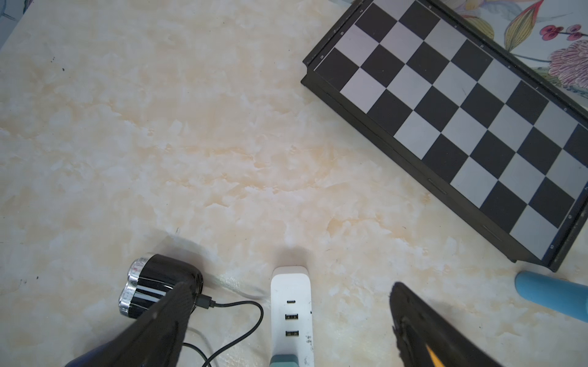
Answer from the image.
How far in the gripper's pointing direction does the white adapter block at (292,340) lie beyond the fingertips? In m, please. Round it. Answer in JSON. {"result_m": 0.05}
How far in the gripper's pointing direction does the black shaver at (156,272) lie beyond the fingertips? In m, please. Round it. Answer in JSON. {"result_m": 0.08}
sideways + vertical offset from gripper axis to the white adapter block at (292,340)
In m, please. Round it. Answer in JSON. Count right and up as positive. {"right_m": 0.00, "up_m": -0.13}
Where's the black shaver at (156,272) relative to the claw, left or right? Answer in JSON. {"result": "left"}
